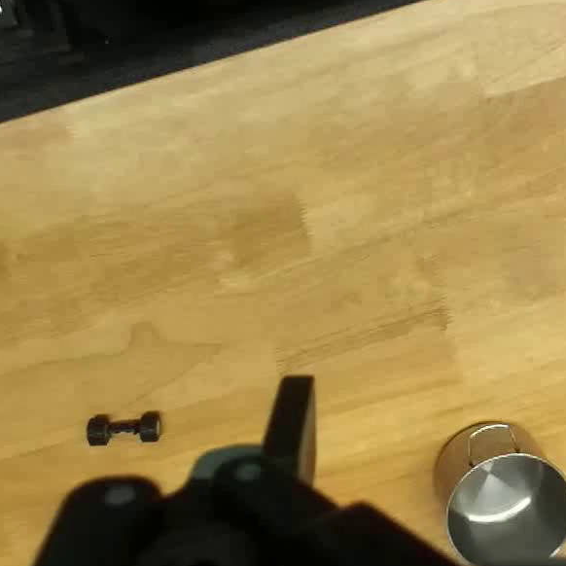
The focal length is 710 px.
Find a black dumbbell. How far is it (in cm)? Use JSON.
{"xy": [123, 428], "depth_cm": 52.7}
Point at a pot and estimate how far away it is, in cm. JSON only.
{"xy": [511, 510], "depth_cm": 57.1}
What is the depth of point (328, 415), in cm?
54.6
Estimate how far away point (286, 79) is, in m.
0.476
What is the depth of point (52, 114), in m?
0.472
